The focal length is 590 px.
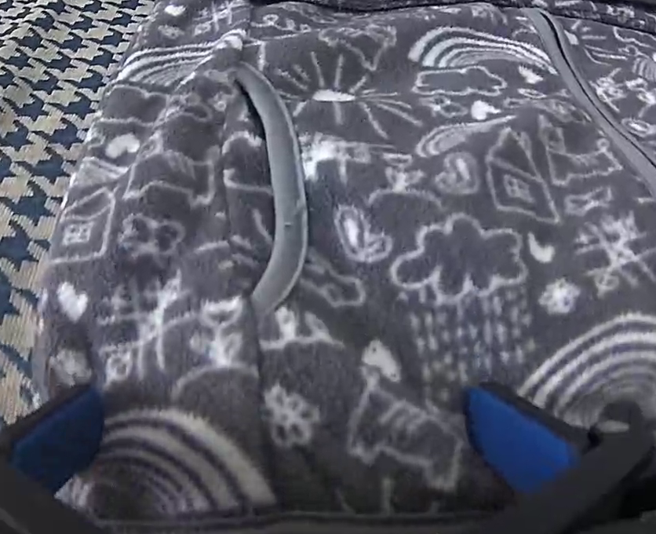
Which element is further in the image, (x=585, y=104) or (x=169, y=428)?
(x=585, y=104)

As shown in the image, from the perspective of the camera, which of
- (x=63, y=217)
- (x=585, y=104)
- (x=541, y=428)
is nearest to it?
(x=541, y=428)

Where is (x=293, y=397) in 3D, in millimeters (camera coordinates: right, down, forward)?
(-8, 31, 135)

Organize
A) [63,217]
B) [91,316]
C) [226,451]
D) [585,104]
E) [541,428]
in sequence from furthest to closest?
[585,104] → [63,217] → [91,316] → [226,451] → [541,428]

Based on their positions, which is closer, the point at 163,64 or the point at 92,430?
the point at 92,430

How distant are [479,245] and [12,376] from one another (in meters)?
0.142

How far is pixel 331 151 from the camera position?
0.585ft

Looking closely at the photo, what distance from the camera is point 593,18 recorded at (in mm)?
296

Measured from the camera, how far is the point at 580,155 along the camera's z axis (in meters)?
0.201

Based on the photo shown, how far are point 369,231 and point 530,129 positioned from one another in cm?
7.8

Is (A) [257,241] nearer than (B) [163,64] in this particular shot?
Yes

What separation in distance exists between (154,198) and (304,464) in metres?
0.089

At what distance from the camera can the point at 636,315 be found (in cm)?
14.6

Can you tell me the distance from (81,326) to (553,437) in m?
0.121

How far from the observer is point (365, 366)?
14.3cm

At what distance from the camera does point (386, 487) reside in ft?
0.424

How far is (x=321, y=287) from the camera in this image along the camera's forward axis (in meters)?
0.158

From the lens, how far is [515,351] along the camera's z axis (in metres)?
0.149

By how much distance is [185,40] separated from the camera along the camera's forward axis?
0.839ft

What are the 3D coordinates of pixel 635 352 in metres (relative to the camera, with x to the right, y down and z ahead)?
(0.083, 0.023, 0.140)

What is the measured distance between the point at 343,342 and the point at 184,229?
0.057 m

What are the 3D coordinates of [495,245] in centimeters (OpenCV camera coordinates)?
(4.8, -0.6, 16.2)

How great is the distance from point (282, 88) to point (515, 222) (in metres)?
0.101
